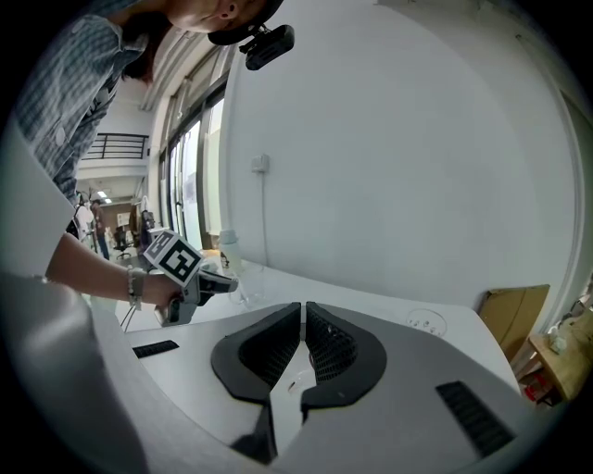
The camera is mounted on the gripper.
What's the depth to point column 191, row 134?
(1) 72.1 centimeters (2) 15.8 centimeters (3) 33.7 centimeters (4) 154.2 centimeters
4
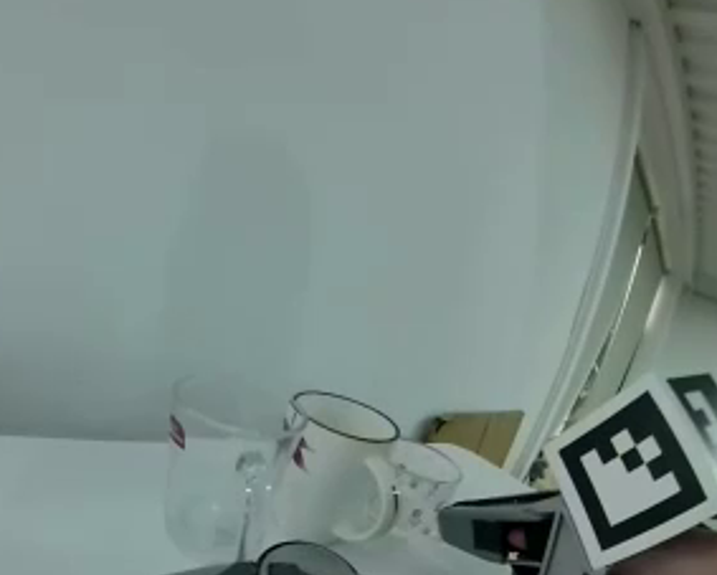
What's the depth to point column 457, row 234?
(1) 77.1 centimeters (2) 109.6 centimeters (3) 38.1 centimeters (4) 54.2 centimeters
1
